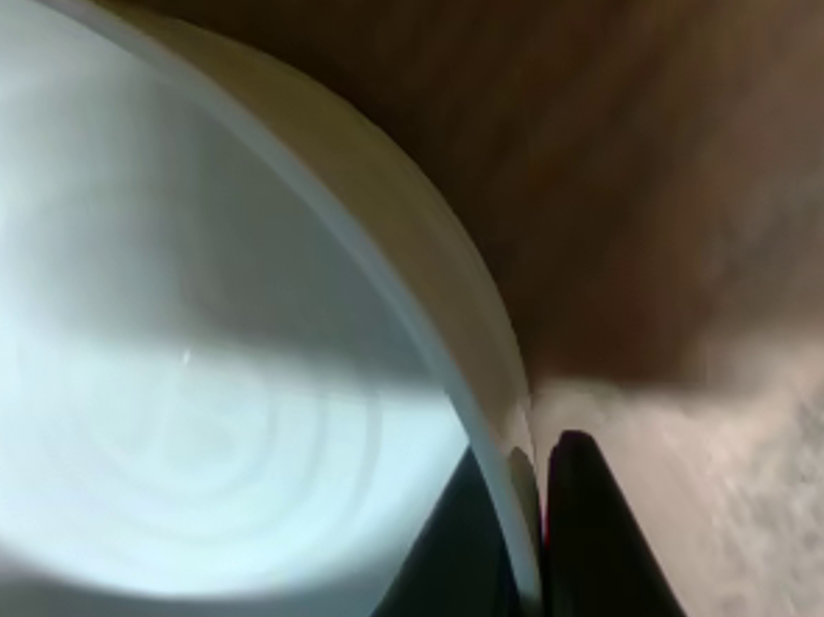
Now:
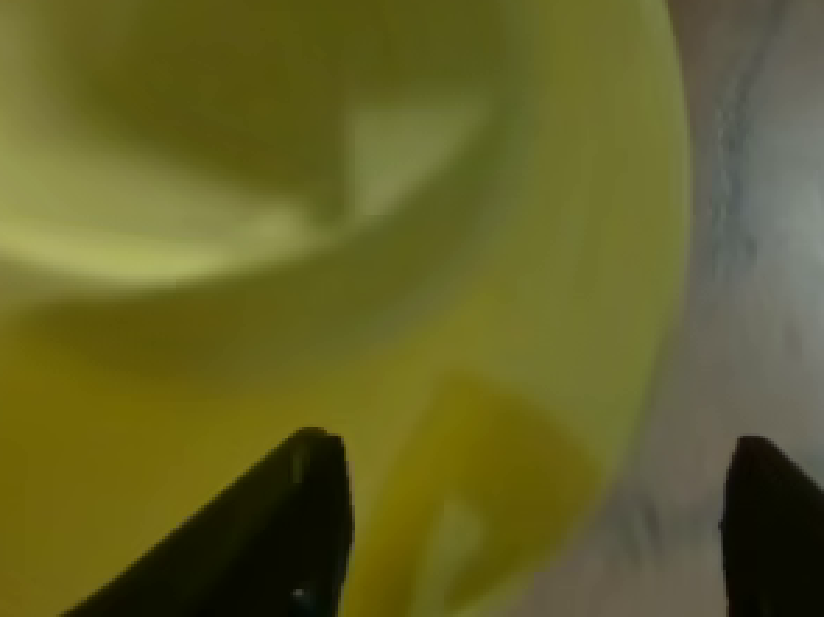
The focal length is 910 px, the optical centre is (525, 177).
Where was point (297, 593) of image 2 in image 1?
on the gripper
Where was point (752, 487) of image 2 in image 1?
on the gripper
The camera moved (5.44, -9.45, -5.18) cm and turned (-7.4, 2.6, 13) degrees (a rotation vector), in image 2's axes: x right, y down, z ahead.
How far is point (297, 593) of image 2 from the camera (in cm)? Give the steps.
Match in image 1: it moves with the camera, so can't triangulate
Depth ~ 6.4 cm
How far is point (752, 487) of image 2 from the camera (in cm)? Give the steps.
Match in image 1: it moves with the camera, so can't triangulate
Depth ~ 9.2 cm
